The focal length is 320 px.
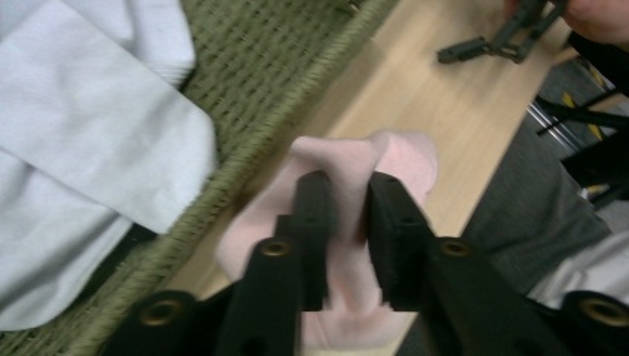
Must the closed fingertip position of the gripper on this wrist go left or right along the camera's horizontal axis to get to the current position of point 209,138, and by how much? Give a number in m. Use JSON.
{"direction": "left", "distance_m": 0.077}

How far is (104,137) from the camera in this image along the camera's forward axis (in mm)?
181

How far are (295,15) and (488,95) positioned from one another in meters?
0.206

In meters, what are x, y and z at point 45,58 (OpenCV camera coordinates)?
(-0.142, -0.063, 0.169)

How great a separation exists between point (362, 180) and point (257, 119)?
0.152 metres

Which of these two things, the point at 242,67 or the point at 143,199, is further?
the point at 242,67

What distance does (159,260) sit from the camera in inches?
3.98

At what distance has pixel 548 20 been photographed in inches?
10.39

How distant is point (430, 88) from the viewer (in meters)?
0.299

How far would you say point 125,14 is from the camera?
20.1cm

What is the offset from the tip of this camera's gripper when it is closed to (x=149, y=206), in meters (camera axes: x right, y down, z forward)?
(-0.104, 0.009, 0.070)

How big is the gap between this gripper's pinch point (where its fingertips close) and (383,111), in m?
0.184

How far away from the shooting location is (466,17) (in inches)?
12.87

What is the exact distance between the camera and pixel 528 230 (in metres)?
0.393

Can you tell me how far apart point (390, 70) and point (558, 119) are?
4.545 ft

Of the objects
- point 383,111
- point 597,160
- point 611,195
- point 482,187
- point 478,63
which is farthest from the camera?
point 611,195

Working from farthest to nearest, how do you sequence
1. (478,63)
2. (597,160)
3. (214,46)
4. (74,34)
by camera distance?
1. (597,160)
2. (478,63)
3. (214,46)
4. (74,34)

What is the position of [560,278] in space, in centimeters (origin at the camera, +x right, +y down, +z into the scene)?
(27.6, 11.2, 36.0)

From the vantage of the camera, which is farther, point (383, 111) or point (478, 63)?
point (478, 63)

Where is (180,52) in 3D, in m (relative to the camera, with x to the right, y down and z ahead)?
(-0.091, -0.085, 0.217)

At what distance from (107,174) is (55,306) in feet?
0.241

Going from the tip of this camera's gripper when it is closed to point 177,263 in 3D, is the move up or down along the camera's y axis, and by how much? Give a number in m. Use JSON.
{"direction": "down", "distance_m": 0.021}

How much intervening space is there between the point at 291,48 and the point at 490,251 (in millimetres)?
345

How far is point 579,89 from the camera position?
1.448m

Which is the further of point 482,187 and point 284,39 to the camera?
point 482,187

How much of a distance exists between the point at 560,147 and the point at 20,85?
67.57 inches

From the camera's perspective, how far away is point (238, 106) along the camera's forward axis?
23.3 centimetres
